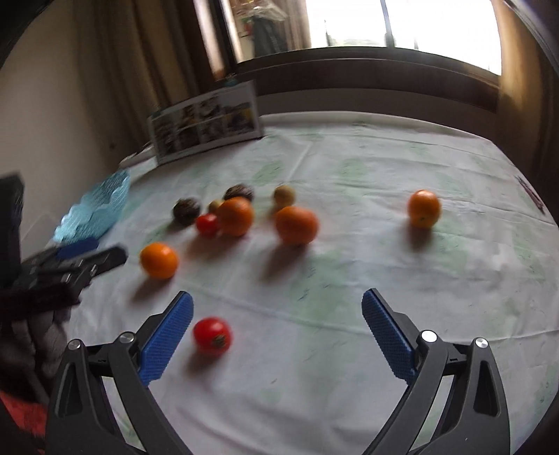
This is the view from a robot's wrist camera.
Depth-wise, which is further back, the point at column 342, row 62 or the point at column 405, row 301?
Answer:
The point at column 342, row 62.
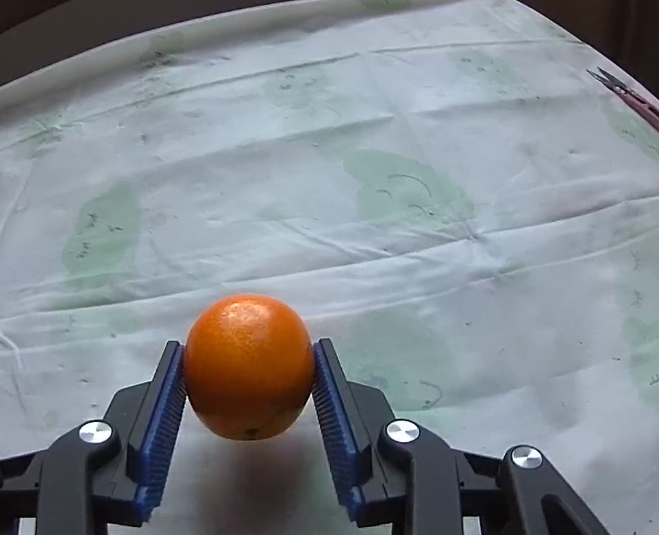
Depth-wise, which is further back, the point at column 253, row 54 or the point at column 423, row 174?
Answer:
The point at column 253, row 54.
